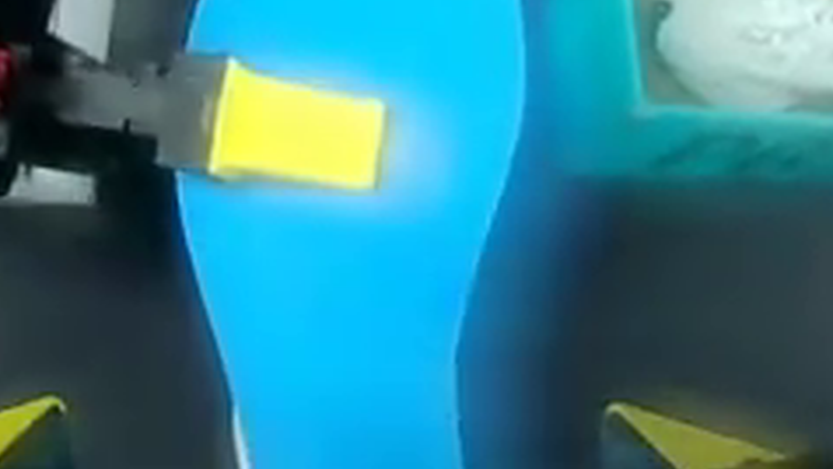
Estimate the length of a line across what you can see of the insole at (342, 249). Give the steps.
True size ~ 7.3 cm
Edges: (186, 239), (476, 259)
Size in the image = sqrt((476 - 186)**2 + (259 - 239)**2) = 291 px
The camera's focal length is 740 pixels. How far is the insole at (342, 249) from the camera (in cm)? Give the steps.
Depth = focal length * true size / size in the image = 740 * 7.3 / 291 = 18.6 cm
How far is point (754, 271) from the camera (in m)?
0.469
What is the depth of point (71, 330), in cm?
47.2
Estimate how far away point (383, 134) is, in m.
0.180
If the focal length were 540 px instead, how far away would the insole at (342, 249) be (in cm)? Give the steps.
Depth = focal length * true size / size in the image = 540 * 7.3 / 291 = 13.5 cm
